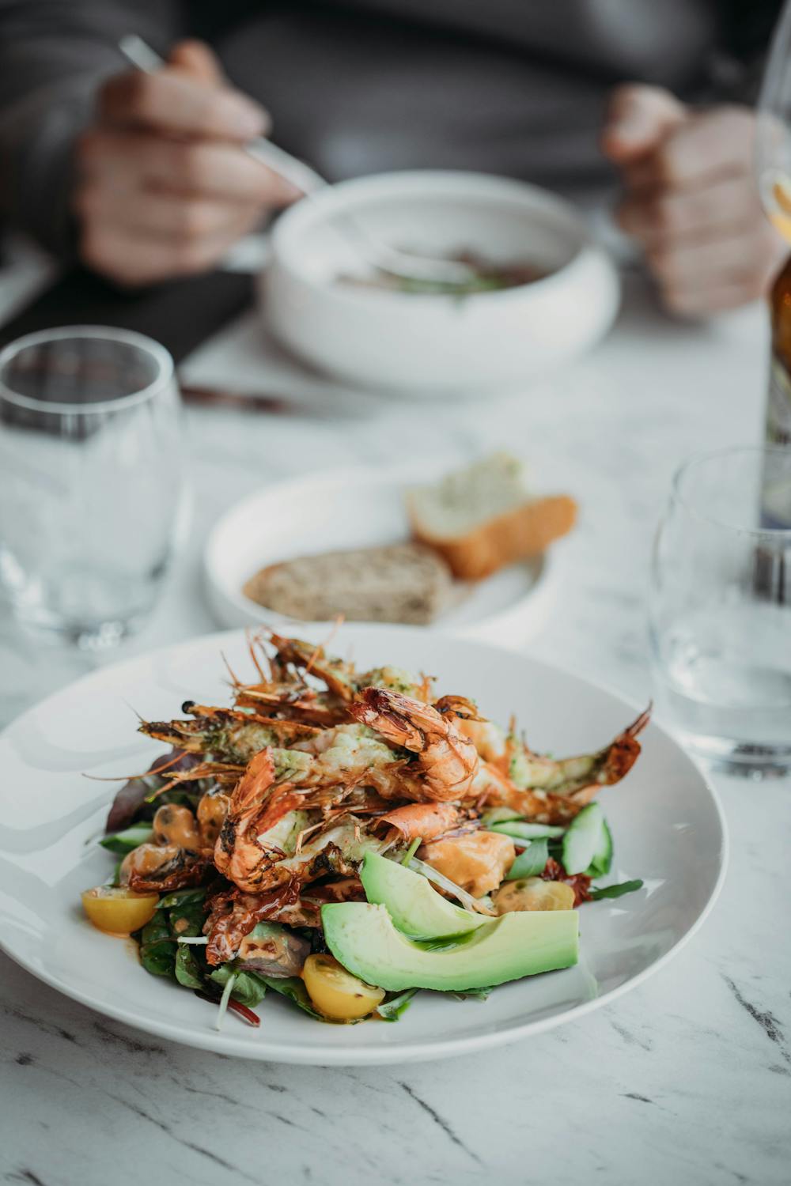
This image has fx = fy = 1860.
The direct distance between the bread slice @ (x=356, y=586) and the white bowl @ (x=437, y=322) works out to 18.3cm.
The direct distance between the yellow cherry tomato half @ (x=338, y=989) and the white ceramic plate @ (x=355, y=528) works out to 31.5cm.
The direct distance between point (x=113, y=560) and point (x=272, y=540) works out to 8.3cm.
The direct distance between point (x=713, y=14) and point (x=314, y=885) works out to 81.9cm.
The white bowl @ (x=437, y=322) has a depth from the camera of 89.0cm.
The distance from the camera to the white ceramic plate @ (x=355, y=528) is 82.9cm.
